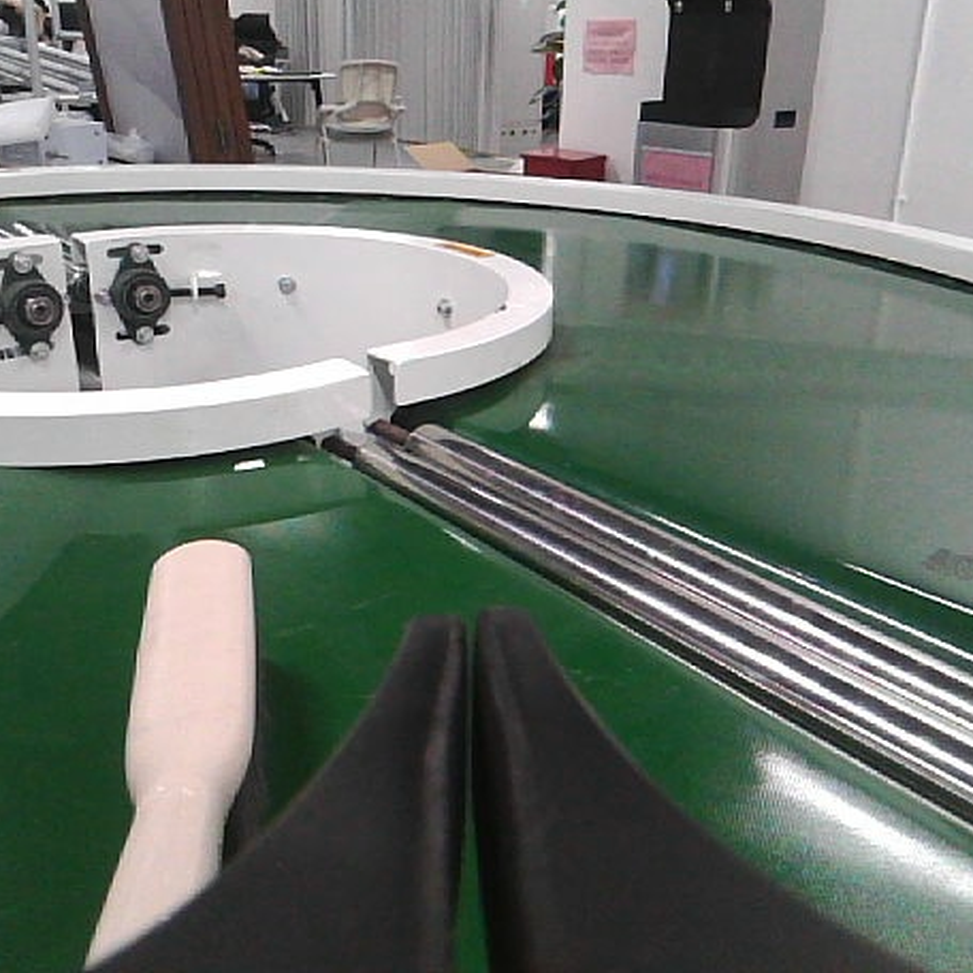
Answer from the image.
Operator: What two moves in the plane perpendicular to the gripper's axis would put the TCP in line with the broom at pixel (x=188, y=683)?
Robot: You'd move 8.4 cm to the left and 12.2 cm down.
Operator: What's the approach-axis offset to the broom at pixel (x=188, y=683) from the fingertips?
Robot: It's 17.5 cm.
